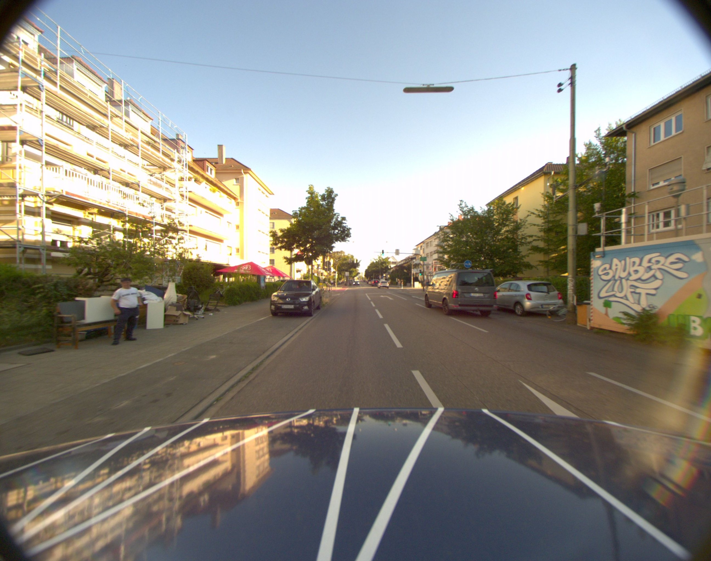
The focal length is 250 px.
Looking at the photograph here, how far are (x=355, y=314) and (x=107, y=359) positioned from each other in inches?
338

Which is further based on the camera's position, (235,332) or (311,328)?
(311,328)

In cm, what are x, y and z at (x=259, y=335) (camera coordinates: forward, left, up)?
(756, 294, -160)

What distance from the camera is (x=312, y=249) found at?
15.3 meters

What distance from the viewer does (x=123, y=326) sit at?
5906mm

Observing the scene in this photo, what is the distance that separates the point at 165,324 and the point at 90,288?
2.24 meters

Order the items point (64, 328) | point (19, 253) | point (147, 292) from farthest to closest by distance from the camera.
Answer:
point (19, 253)
point (147, 292)
point (64, 328)

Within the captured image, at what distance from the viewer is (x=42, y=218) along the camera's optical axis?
33.4ft

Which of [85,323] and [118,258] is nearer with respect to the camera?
[85,323]

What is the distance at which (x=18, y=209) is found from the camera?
8.86m

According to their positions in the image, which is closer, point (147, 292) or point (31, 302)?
point (31, 302)

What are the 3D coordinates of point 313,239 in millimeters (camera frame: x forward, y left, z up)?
(13786, 2391, 2420)

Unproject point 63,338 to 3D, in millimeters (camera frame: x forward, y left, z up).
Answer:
(5252, 6169, -1163)

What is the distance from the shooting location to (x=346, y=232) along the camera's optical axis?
47.2 feet

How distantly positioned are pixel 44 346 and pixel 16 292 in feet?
4.70

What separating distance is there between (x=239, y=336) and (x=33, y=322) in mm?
4352

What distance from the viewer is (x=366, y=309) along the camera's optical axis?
46.0 feet

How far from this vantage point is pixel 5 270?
21.1ft

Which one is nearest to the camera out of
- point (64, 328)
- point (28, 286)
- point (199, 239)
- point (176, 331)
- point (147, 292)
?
point (64, 328)

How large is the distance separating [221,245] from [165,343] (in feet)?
75.1

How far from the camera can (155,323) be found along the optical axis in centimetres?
752

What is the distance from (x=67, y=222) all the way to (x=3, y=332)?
360 inches

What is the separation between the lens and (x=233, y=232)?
2910cm
